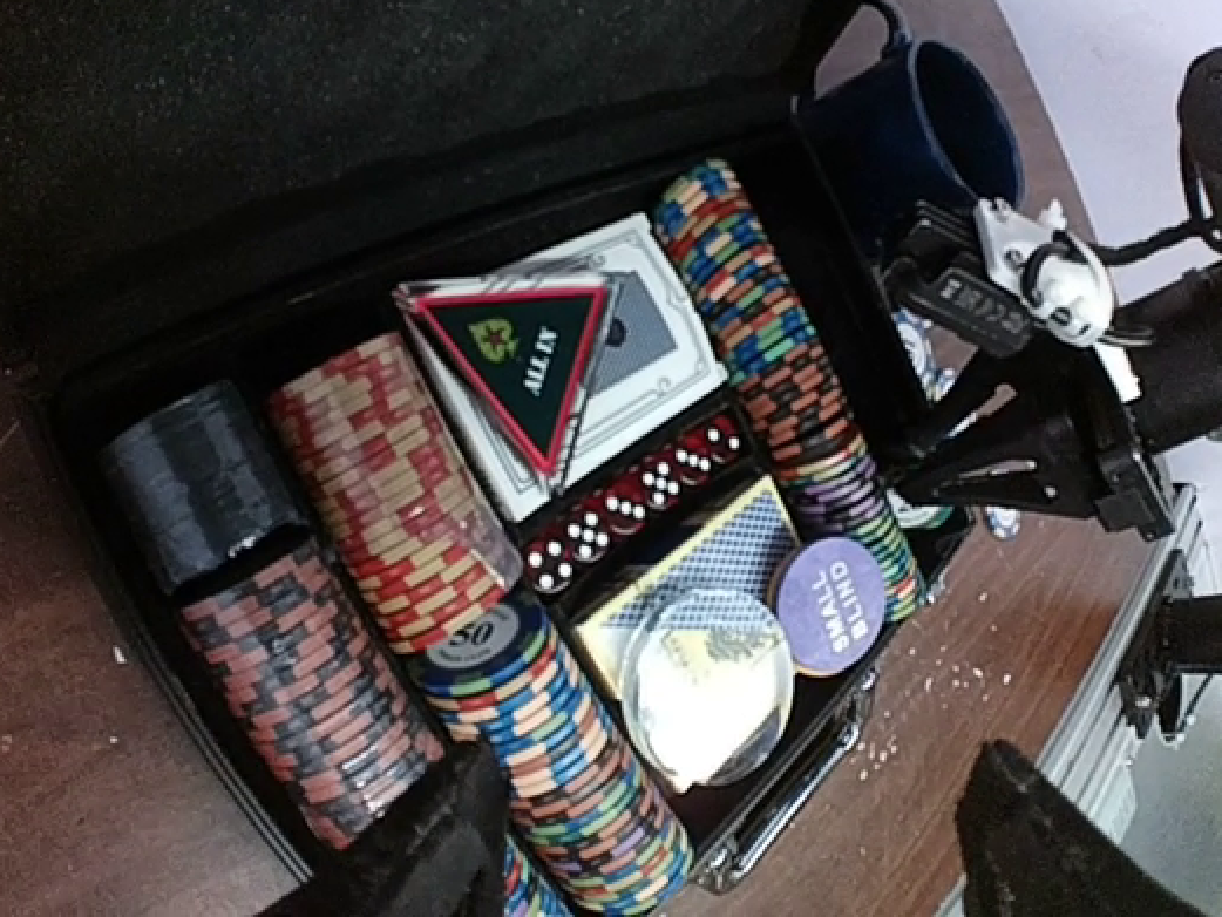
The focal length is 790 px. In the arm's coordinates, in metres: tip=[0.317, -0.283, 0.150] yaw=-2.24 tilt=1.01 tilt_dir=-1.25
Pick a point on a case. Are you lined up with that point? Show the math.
Case: pixel (308, 55)
Spot straight below the gripper: (436, 713)
Offset right in the picture ≈ -0.066 m
Offset up in the picture ≈ 0.129 m
Picture right, in the arm's axes = (cos(yaw), sin(yaw)) = (cos(-2.24), sin(-2.24)) = (-0.620, -0.784)
Picture up, in the arm's axes = (-sin(yaw), cos(yaw)) = (0.784, -0.620)
Move = offset right * picture right + offset up * picture up = -0.066 * (-0.620, -0.784) + 0.129 * (0.784, -0.620) = (0.142, -0.028) m
Target = tip + move = (0.317, -0.283) + (0.142, -0.028) = (0.459, -0.311) m
Length of the move = sqrt(0.142^2 + (-0.028)^2) = 0.145 m
Lined up (within 0.02 m)? 0.145 >= 0.02, so no
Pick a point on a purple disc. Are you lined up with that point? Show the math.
Purple disc: pixel (829, 601)
Spot straight below the gripper: (436, 713)
Offset right in the picture ≈ 0.132 m
Offset up in the picture ≈ 0.037 m
Picture right, in the arm's axes = (cos(yaw), sin(yaw)) = (cos(-2.24), sin(-2.24)) = (-0.620, -0.784)
Picture up, in the arm's axes = (-sin(yaw), cos(yaw)) = (0.784, -0.620)
Move = offset right * picture right + offset up * picture up = 0.132 * (-0.620, -0.784) + 0.037 * (0.784, -0.620) = (-0.053, -0.126) m
Target = tip + move = (0.317, -0.283) + (-0.053, -0.126) = (0.264, -0.409) m
Length of the move = sqrt((-0.053)^2 + (-0.126)^2) = 0.137 m
Lined up (within 0.02 m)? 0.137 >= 0.02, so no
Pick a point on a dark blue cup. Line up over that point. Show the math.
Dark blue cup: pixel (918, 130)
Spot straight below the gripper: (436, 713)
Offset right in the picture ≈ 0.142 m
Offset up in the picture ≈ 0.211 m
Picture right, in the arm's axes = (cos(yaw), sin(yaw)) = (cos(-2.24), sin(-2.24)) = (-0.620, -0.784)
Picture up, in the arm's axes = (-sin(yaw), cos(yaw)) = (0.784, -0.620)
Move = offset right * picture right + offset up * picture up = 0.142 * (-0.620, -0.784) + 0.211 * (0.784, -0.620) = (0.077, -0.242) m
Target = tip + move = (0.317, -0.283) + (0.077, -0.242) = (0.394, -0.525) m
Length of the move = sqrt(0.077^2 + (-0.242)^2) = 0.254 m
Already lined up (within 0.02 m)? 0.254 >= 0.02, so no
